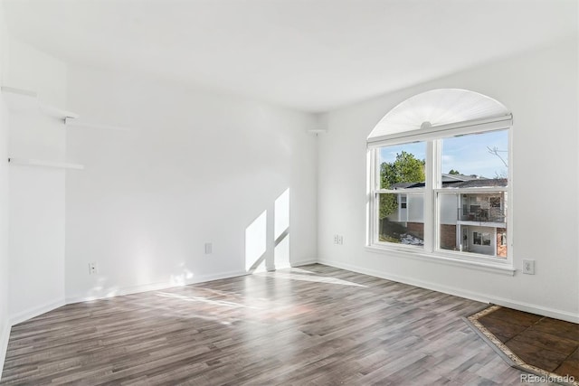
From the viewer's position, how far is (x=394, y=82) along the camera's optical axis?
3.92 metres

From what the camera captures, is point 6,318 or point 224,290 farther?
point 224,290

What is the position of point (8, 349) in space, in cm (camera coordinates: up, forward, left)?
(-112, 239, 201)

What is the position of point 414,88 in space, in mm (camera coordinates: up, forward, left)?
(1278, 4070, -1526)

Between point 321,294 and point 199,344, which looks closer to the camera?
point 199,344

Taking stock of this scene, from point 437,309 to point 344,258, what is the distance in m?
1.90

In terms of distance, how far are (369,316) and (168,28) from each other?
3013 millimetres

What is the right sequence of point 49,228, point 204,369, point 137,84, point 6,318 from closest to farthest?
point 204,369 < point 6,318 < point 49,228 < point 137,84

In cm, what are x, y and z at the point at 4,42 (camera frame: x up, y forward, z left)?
(115, 257, 219)

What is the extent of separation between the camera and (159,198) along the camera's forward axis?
393 centimetres

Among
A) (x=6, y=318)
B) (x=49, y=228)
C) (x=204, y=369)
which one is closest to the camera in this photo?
(x=204, y=369)

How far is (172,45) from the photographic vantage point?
2.98m

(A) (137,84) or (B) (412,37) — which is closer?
(B) (412,37)

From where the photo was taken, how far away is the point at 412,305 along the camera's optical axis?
3408 mm

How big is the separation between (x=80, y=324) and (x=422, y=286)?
360cm

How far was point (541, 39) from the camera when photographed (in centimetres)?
288

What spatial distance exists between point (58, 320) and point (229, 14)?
295 cm

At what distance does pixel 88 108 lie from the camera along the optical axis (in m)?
3.50

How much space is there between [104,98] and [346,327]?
11.0 ft

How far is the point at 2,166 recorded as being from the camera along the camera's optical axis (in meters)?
2.42

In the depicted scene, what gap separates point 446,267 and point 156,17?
3.78 metres

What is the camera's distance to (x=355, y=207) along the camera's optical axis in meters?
4.89

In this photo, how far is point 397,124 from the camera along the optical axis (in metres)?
4.40
